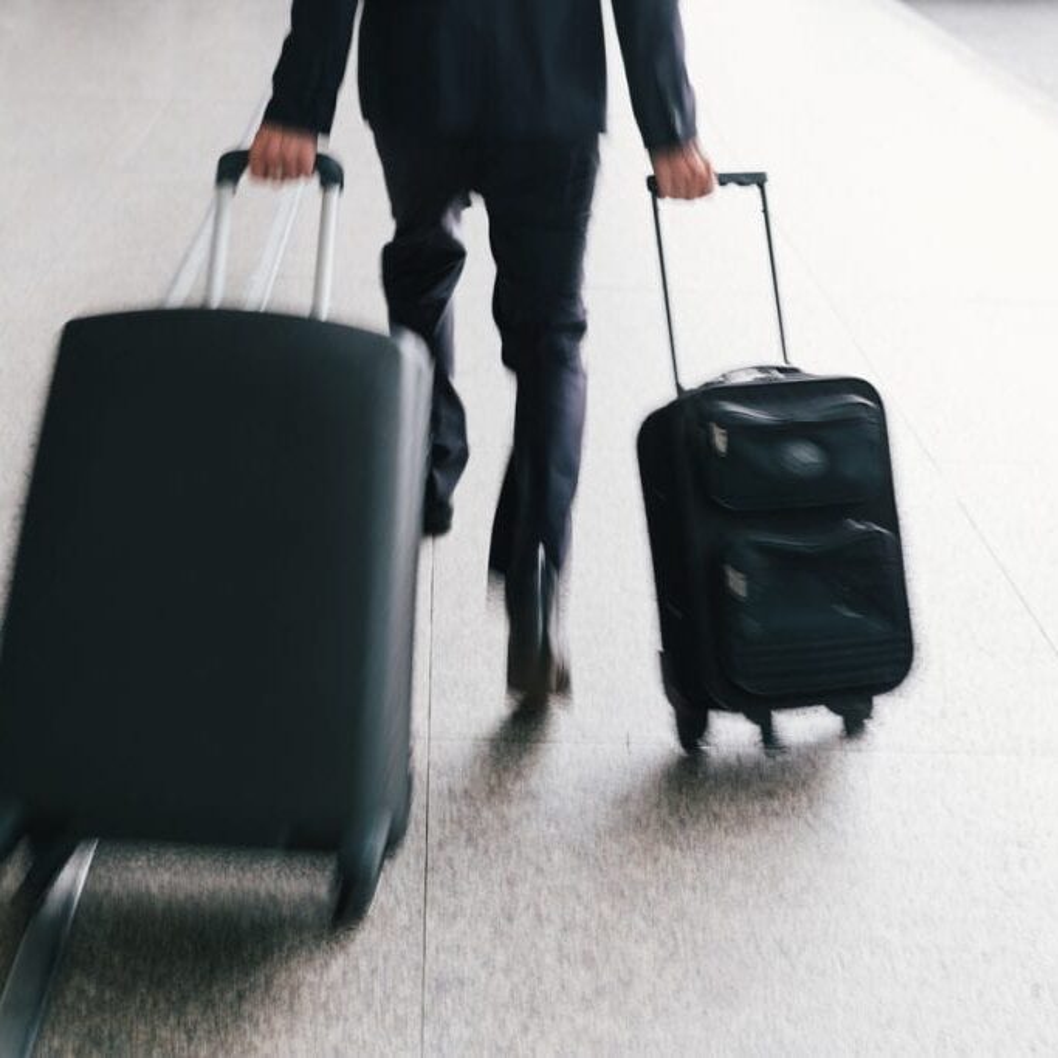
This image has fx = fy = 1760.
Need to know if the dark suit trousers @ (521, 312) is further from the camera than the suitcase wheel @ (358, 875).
yes
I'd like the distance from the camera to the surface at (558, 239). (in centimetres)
It's 277.7 cm away.
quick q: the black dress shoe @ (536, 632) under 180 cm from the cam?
no
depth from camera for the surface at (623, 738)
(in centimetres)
299.6 cm, roughly.
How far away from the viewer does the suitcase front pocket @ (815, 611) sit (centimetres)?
About 277.6 cm.
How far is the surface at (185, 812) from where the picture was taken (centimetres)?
Depth: 235.7 cm.
